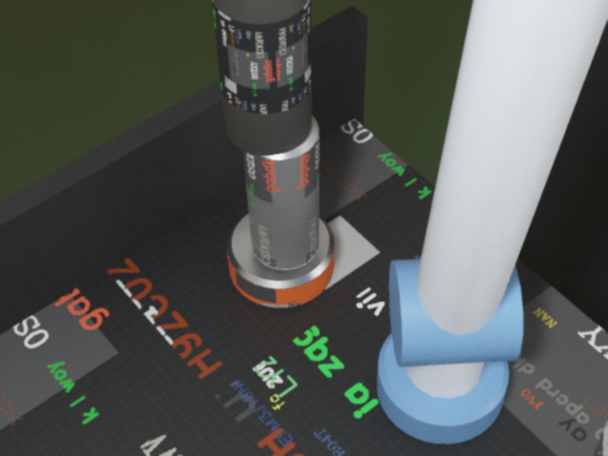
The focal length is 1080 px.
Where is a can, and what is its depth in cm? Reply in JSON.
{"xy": [285, 204], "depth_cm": 76.3}
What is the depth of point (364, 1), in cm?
219.4
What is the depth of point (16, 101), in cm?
203.0
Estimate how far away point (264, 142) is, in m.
0.712
